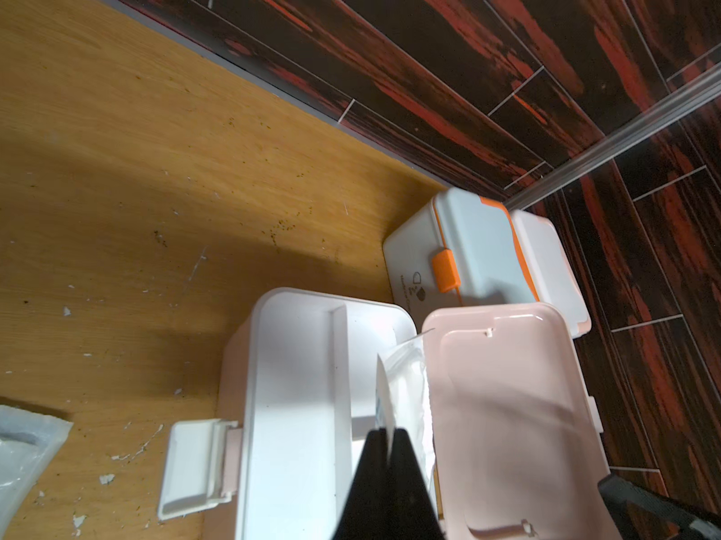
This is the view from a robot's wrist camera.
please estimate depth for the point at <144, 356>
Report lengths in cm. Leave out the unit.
29.0
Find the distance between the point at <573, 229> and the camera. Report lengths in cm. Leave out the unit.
65.4
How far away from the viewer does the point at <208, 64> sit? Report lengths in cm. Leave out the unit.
44.3
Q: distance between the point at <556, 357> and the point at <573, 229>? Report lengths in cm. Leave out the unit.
47.8
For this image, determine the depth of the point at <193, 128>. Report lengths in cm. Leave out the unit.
39.6
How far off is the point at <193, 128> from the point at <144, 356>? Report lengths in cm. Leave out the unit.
26.3
